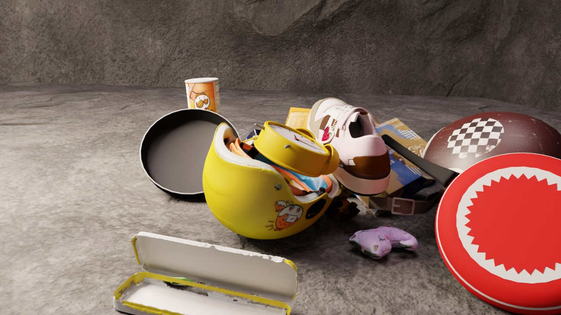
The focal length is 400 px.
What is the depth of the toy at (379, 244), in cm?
62.9
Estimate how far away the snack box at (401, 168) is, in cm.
83.6
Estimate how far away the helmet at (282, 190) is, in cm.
66.7
